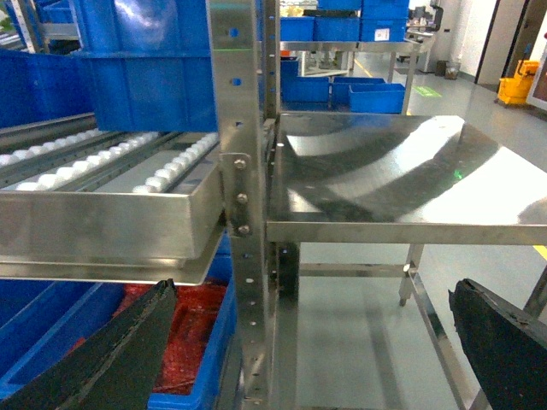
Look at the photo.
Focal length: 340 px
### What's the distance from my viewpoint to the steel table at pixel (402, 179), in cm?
65.7 cm

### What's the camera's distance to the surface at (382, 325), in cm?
132.3 cm

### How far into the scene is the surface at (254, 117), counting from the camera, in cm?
39.7 cm

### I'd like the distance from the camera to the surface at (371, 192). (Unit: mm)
610 mm

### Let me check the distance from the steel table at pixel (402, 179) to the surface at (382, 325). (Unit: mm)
851 mm

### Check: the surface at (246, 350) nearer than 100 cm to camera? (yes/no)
yes

